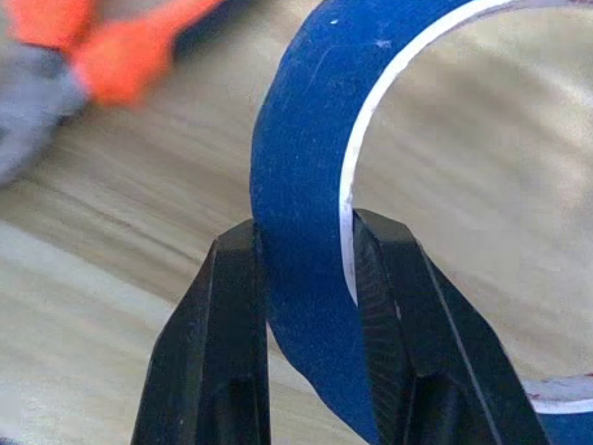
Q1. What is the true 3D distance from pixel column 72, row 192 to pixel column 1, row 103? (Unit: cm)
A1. around 3.3 centimeters

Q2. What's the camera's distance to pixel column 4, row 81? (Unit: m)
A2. around 0.133 meters

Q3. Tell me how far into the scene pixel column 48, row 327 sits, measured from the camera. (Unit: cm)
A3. around 15.2 centimeters

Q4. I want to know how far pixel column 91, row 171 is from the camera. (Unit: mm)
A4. around 153 millimeters

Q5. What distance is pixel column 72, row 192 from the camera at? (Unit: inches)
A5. around 6.0 inches

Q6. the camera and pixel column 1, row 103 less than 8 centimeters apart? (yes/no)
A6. no

